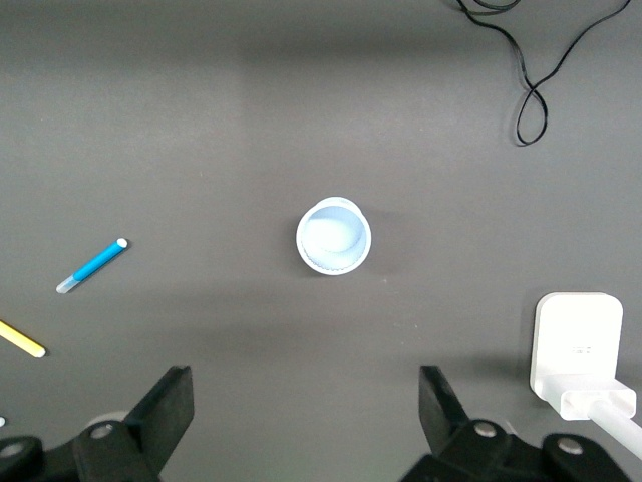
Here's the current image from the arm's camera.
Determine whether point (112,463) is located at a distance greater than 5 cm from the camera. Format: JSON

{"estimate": true}

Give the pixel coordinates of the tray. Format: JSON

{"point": null}

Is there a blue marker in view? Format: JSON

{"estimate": true}

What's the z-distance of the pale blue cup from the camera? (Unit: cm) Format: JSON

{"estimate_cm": 56.4}

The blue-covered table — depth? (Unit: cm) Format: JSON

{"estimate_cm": null}

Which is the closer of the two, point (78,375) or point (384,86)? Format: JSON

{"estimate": "point (384,86)"}

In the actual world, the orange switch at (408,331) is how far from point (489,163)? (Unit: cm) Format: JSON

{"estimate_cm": null}

